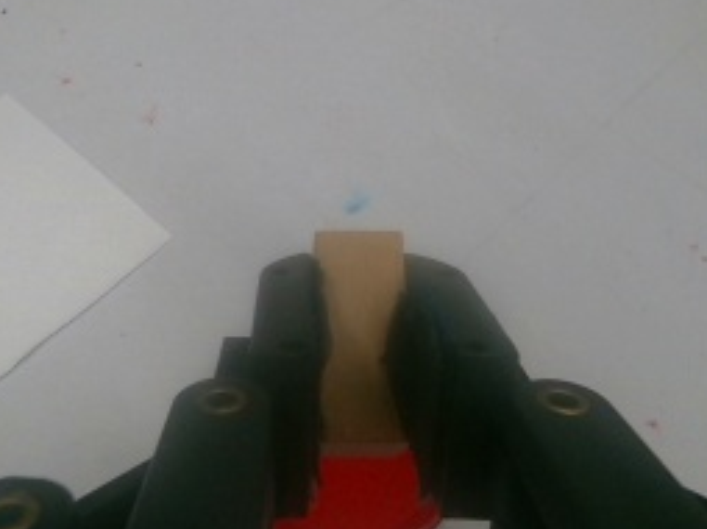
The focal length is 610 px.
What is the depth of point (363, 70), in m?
0.28
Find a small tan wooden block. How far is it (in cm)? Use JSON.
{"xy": [360, 254], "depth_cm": 10.4}
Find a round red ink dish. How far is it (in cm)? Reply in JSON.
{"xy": [371, 519], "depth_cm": 16.8}
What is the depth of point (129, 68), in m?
0.27
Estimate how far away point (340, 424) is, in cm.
9.6
